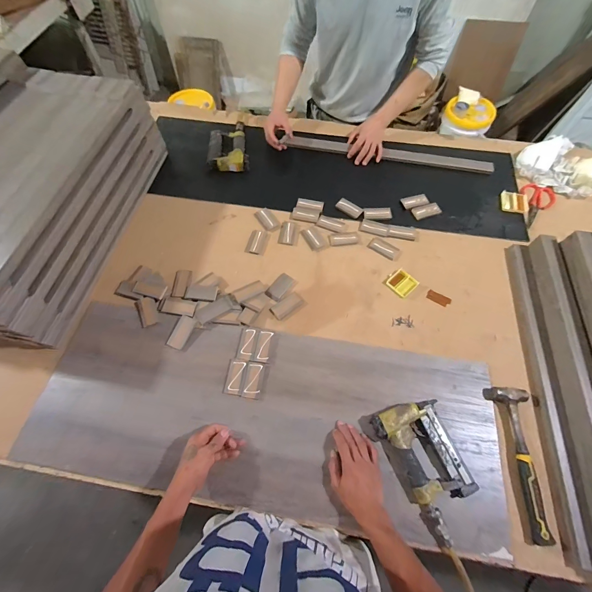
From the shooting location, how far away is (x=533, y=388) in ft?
2.294

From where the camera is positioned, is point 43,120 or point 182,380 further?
point 43,120

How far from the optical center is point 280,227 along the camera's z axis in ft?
2.956

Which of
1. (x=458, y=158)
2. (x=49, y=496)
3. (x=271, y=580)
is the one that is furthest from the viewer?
(x=49, y=496)

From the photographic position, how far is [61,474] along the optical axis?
2.086 feet

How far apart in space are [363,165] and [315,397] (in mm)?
797

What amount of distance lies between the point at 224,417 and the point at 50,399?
401 millimetres

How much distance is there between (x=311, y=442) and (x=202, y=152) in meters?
0.968

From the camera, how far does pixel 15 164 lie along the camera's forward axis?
0.695 metres

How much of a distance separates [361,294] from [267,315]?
0.840 feet

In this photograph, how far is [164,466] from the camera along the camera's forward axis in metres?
0.625

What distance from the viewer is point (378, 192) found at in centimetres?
99.0

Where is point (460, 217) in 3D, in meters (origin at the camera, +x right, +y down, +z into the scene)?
(0.517, -0.246, 0.935)

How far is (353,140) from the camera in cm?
105.8

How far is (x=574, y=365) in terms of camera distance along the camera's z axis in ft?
2.196

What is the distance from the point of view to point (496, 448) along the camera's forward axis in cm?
63.4

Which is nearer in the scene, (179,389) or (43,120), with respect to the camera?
(179,389)

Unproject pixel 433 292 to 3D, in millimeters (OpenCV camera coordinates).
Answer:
(373, -8, 809)

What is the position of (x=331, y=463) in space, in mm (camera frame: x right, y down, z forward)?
(71, 338, 602)

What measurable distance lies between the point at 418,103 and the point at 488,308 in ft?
6.378

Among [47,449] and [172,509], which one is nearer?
[172,509]

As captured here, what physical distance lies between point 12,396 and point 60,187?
0.492 m

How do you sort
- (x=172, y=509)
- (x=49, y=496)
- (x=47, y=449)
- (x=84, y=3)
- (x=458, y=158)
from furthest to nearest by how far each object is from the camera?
(x=84, y=3) → (x=49, y=496) → (x=458, y=158) → (x=47, y=449) → (x=172, y=509)
